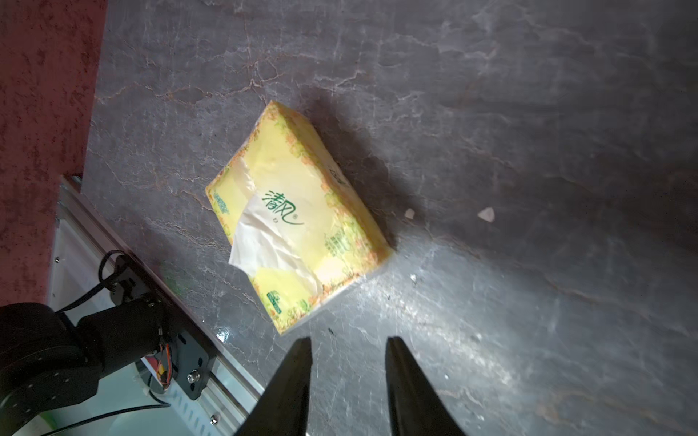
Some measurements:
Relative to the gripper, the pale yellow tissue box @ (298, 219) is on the left.
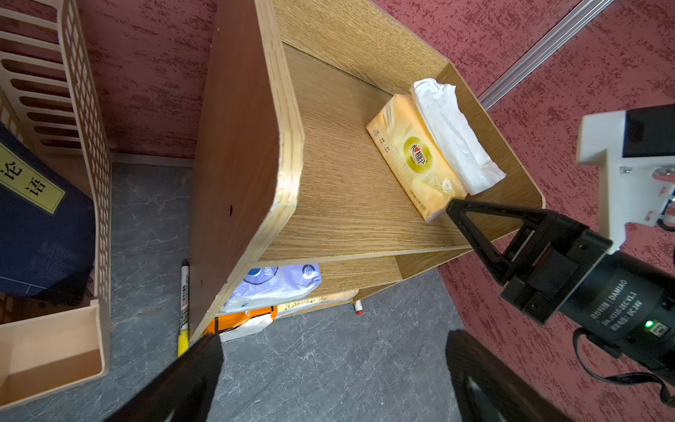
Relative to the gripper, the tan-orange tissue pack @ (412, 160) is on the right.
